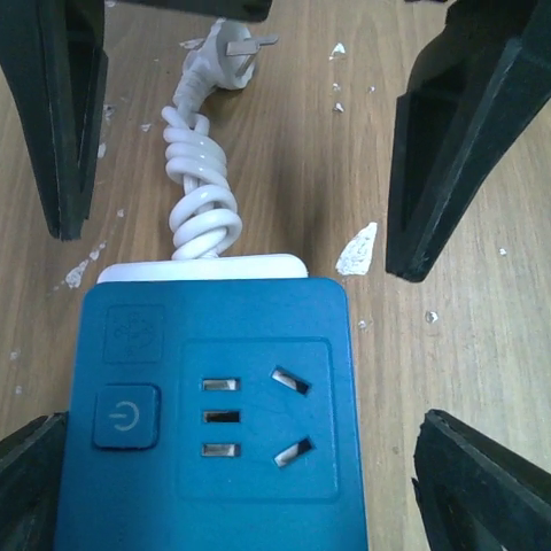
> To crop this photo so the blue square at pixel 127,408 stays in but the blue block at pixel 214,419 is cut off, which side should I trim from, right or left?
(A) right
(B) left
A
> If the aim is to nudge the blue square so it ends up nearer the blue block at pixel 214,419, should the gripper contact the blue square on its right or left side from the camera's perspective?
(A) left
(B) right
A
